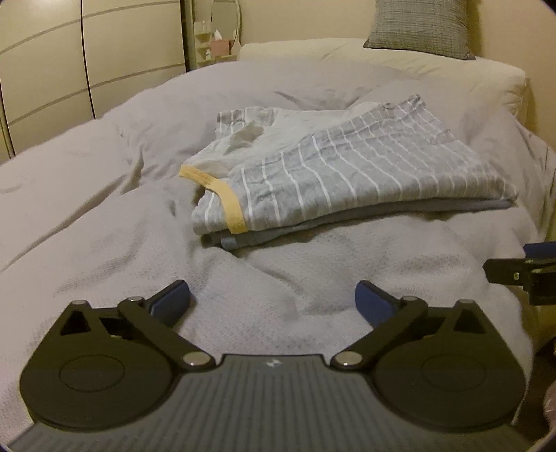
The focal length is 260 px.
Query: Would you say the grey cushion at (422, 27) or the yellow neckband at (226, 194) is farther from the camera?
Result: The grey cushion
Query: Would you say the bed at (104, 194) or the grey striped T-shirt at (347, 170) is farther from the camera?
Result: The bed
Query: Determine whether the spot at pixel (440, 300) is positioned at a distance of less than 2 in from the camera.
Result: No
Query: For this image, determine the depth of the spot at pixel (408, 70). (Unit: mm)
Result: Roughly 660 mm
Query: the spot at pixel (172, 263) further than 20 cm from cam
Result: No
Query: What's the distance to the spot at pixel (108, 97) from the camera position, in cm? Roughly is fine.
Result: Roughly 156 cm
